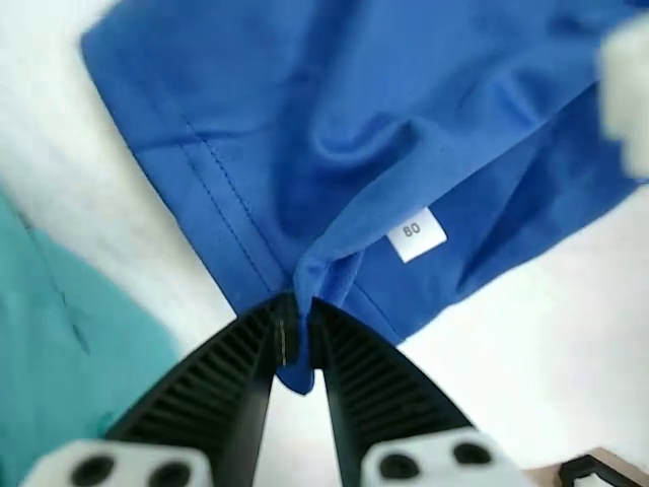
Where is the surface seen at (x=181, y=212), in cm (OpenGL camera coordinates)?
(-5.3, 1.1, -16.9)

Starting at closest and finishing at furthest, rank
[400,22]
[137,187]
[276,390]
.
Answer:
1. [400,22]
2. [137,187]
3. [276,390]

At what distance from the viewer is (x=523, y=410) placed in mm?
206

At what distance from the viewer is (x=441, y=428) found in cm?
8.3

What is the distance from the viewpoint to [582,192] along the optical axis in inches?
6.42

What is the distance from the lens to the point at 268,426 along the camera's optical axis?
0.713 feet

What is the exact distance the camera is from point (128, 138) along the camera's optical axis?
6.52 inches

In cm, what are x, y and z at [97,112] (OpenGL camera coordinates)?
(-8.4, 4.8, -17.0)

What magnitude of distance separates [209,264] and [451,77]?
0.358 ft

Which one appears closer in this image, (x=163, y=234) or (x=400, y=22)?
(x=400, y=22)

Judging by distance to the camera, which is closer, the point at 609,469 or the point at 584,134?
the point at 584,134

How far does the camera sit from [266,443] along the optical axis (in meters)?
0.221

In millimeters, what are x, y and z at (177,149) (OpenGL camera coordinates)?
(-53, 34, -167)

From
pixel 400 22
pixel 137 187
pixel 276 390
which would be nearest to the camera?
pixel 400 22

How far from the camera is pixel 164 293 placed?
7.68 inches

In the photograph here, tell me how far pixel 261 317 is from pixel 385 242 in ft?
0.212

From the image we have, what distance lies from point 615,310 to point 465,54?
119 millimetres

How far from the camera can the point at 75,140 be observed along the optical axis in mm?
175

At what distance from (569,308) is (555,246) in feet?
0.109

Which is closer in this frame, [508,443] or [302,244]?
[302,244]

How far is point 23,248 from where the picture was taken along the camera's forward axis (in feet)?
0.520

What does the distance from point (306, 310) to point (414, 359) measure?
8.8cm

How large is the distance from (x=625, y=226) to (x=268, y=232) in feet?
0.444
